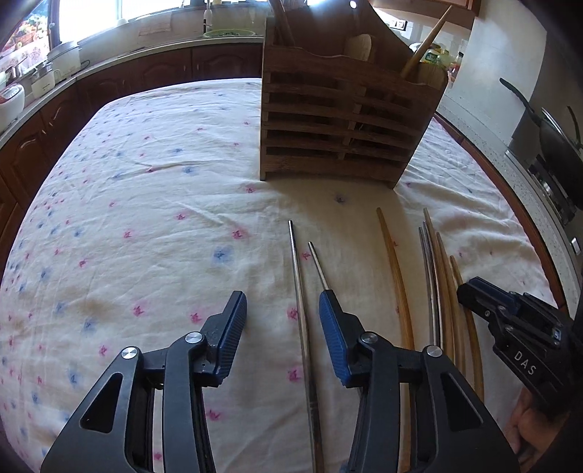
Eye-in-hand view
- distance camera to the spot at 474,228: 19.5 centimetres
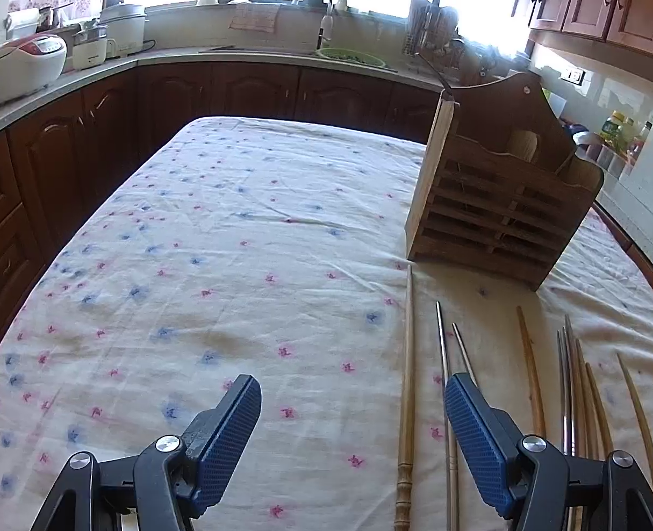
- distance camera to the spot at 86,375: 15.1 centimetres
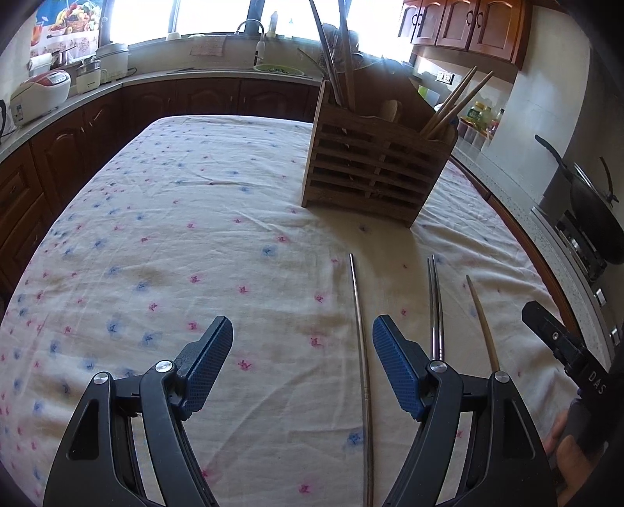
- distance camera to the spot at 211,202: 23.6 centimetres
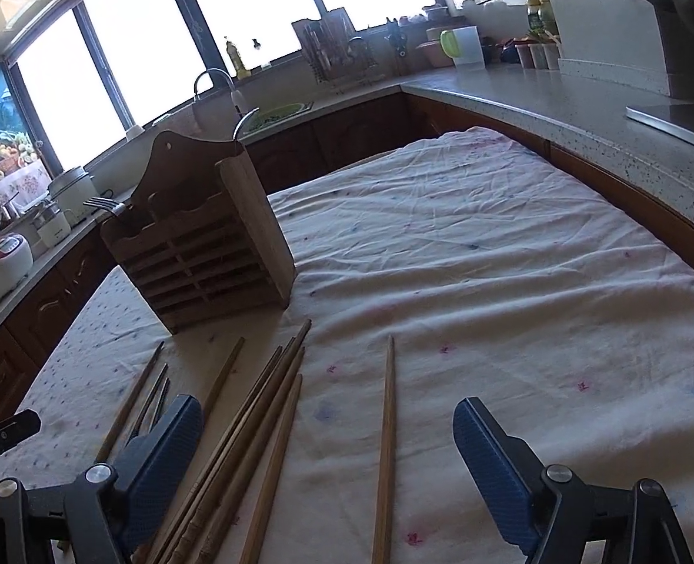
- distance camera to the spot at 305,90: 160.9 centimetres
